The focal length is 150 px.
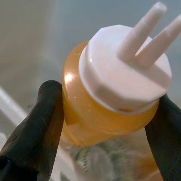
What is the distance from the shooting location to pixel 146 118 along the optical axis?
2.73 inches

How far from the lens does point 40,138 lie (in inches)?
2.26

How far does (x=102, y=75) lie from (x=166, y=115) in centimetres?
3.7

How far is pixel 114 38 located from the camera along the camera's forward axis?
2.56 inches

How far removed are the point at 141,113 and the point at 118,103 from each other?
0.015 m

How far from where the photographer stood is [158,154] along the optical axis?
0.249 ft

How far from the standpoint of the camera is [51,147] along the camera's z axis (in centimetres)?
6.8

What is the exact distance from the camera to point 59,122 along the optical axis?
2.97 inches

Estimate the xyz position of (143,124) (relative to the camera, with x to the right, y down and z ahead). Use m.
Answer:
(0.025, 0.016, 0.070)

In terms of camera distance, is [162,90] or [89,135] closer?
[162,90]

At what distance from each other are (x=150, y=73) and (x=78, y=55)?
34 millimetres

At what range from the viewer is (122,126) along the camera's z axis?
0.218ft

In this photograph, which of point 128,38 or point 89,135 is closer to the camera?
point 128,38

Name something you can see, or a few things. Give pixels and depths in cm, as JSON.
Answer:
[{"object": "amber bottle", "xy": [97, 120], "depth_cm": 6.5}]

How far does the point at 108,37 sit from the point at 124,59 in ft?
0.041

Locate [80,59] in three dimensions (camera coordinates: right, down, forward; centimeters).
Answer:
(-0.5, -1.4, 6.7)

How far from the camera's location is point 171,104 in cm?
7.4
